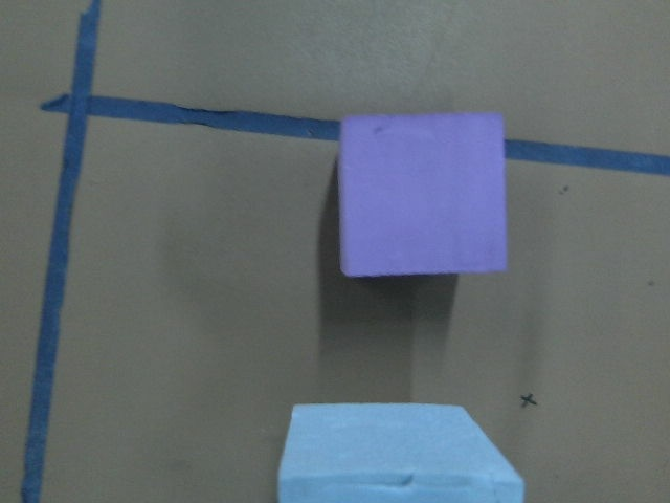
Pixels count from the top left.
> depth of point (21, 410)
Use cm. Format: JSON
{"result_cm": 22.8}
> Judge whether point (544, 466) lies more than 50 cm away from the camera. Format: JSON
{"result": false}
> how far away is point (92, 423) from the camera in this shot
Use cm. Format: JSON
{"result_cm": 23.0}
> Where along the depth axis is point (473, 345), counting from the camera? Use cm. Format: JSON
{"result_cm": 23.8}
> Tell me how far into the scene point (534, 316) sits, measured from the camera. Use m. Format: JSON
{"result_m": 0.239}
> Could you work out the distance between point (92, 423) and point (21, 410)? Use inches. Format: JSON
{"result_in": 1.3}
